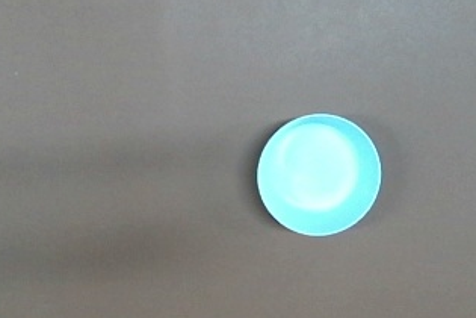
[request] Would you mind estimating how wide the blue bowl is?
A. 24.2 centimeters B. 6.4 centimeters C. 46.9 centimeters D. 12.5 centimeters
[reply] D.
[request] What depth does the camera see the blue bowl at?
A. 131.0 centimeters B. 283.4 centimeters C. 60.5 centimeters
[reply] C.
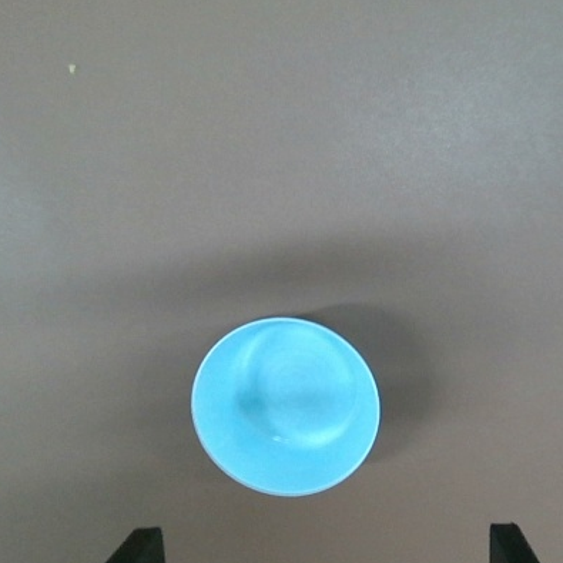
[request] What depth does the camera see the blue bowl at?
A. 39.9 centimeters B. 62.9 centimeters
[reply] A.
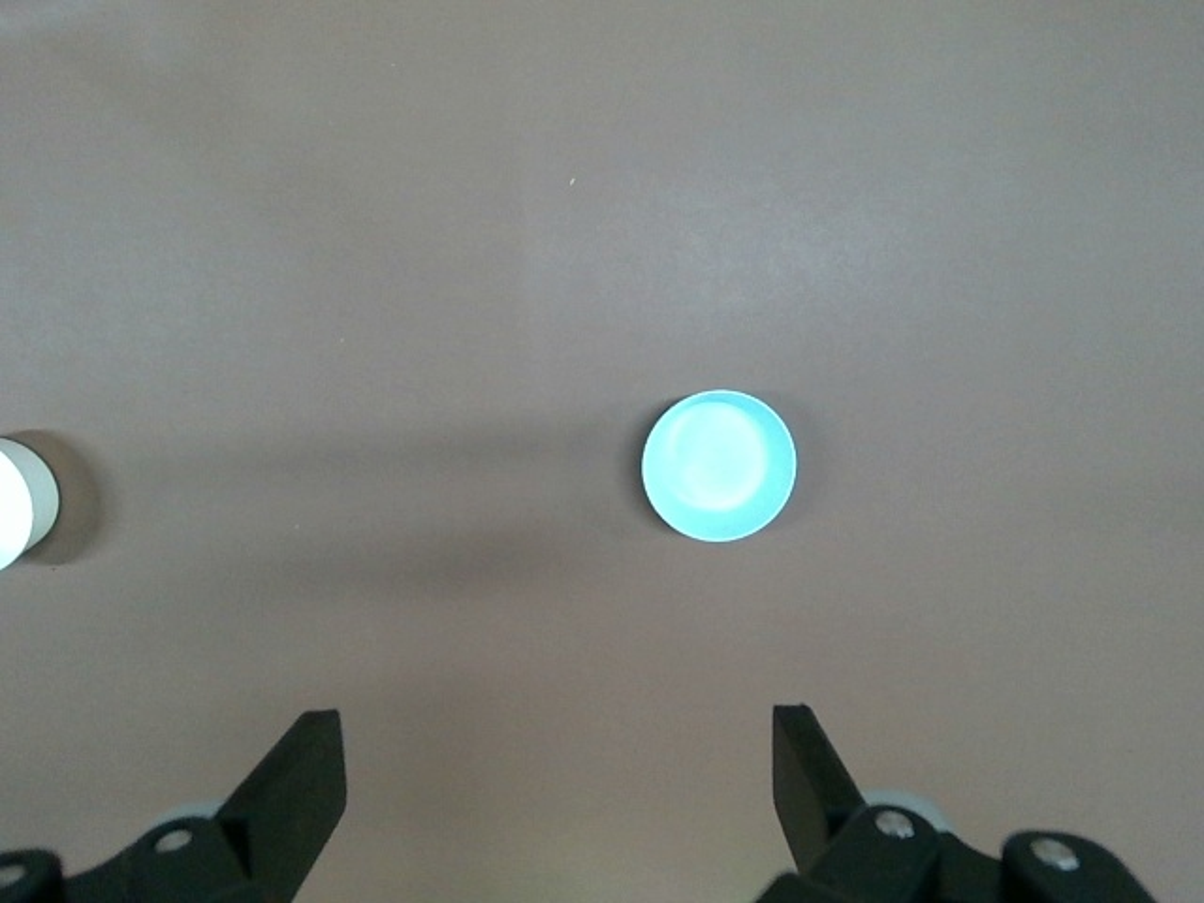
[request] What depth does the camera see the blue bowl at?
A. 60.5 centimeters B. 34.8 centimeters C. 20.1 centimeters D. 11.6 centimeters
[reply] A.
